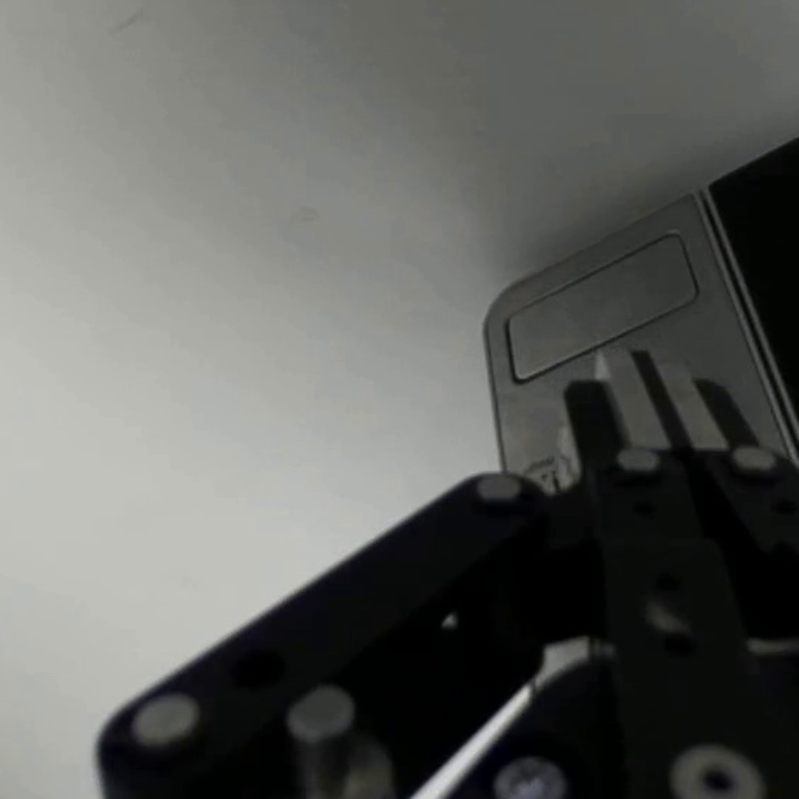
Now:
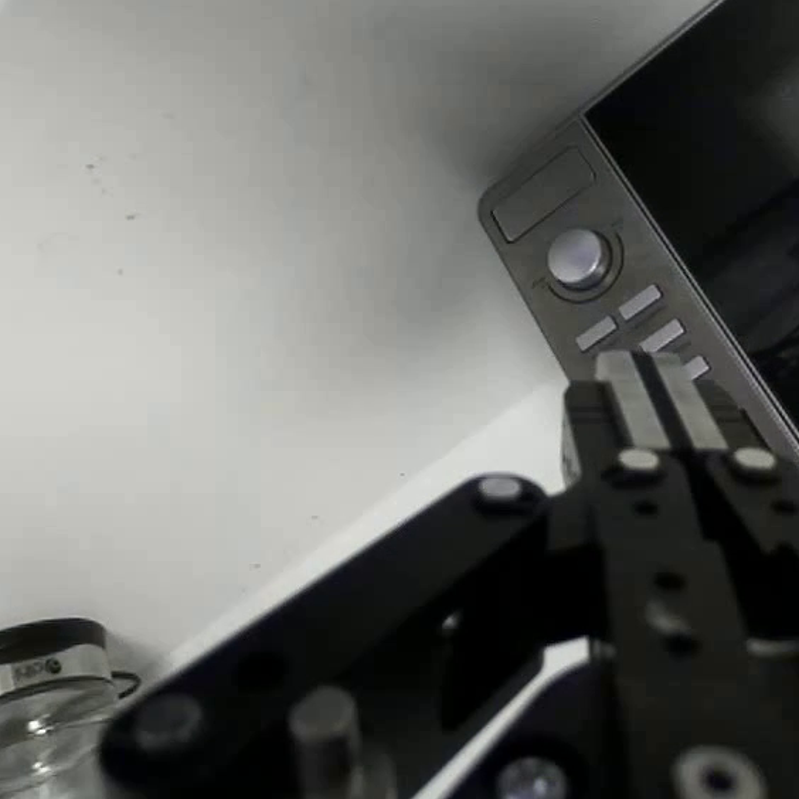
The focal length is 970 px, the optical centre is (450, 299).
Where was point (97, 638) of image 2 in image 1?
out of view
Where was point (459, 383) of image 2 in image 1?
hidden
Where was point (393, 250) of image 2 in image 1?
[354, 352]
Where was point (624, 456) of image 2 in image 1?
on the gripper
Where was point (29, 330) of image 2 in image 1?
out of view
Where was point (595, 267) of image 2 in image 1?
hidden
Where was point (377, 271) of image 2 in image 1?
[327, 381]
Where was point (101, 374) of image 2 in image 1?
out of view
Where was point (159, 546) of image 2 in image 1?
[17, 697]
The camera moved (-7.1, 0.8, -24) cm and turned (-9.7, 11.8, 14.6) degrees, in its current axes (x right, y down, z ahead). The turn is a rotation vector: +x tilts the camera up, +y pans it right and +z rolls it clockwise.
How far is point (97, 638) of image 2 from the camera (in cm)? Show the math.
In image 1: out of view, so can't triangulate
Depth ~ 84.3 cm
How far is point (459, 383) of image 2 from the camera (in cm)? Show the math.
In image 1: hidden, so can't triangulate
Depth ~ 74.5 cm
